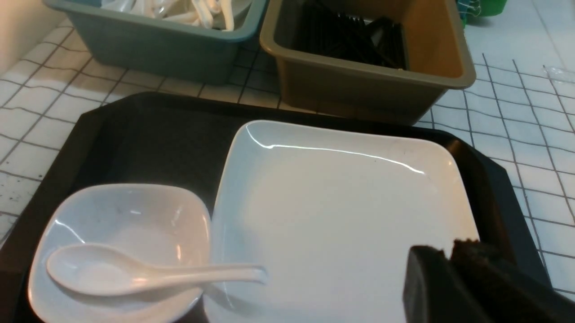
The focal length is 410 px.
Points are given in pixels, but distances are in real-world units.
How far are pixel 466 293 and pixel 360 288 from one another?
28.1 cm

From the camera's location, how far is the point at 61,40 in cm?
52.6

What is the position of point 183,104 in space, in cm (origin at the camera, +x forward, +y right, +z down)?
(47.3, -13.0, -7.5)

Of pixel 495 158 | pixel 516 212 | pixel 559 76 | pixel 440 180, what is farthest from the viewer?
pixel 559 76

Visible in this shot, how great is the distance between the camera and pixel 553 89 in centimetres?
63.1

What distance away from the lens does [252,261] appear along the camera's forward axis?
0.359 m

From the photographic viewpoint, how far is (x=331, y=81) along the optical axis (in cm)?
45.3

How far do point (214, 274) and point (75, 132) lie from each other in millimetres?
207

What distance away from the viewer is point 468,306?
83mm

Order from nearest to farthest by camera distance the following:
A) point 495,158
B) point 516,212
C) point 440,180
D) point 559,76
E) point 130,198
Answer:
point 130,198, point 516,212, point 440,180, point 495,158, point 559,76

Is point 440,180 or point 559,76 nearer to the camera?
point 440,180

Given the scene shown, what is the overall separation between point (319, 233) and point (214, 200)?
106 millimetres

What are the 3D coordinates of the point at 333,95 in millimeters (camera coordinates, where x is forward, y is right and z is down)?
(476, 45, -86)

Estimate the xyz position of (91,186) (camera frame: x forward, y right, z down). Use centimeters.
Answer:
(34.9, -17.3, 1.5)

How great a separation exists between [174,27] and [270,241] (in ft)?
0.800

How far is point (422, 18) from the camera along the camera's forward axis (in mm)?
614

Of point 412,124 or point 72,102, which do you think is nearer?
point 72,102

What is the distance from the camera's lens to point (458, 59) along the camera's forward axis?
466 mm

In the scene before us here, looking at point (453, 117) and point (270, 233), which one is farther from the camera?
point (453, 117)

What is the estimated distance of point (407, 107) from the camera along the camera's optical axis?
478 mm

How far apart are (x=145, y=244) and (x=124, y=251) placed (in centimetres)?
1.8

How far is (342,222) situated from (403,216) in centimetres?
6.5

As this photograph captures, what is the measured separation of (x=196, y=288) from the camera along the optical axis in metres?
0.312
